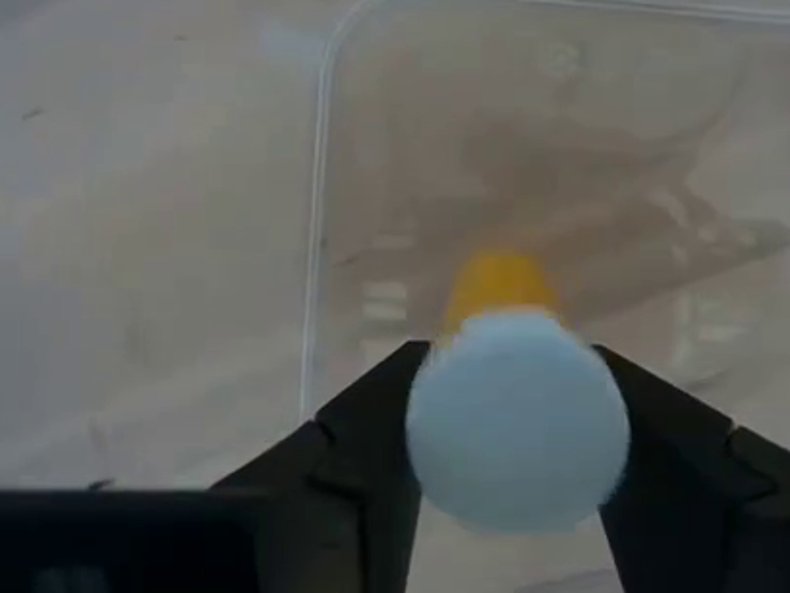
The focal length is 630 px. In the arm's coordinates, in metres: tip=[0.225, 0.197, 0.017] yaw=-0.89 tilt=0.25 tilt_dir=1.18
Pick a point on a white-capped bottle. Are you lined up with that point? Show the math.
White-capped bottle: at (516, 416)
Going straight down, the gripper lands at: (515, 380)
Offset right in the image ≈ 0.001 m
Offset up in the image ≈ 0.006 m (measured parallel to the ground, though from here the point appears below the landing spot)
Image right, in the arm's axes = (cos(yaw), sin(yaw)) = (cos(-0.89), sin(-0.89)) = (0.629, -0.777)
Image up, in the arm's axes = (-sin(yaw), cos(yaw)) = (0.777, 0.629)
Move = offset right * image right + offset up * image up = 0.001 * (0.629, -0.777) + 0.006 * (0.777, 0.629) = (0.005, 0.003) m
Target = tip + move = (0.225, 0.197) + (0.005, 0.003) = (0.230, 0.200) m
Distance to move = sqrt(0.005^2 + 0.003^2) = 0.006 m
Lined up (within 0.02 m)? 0.006 < 0.02, so yes
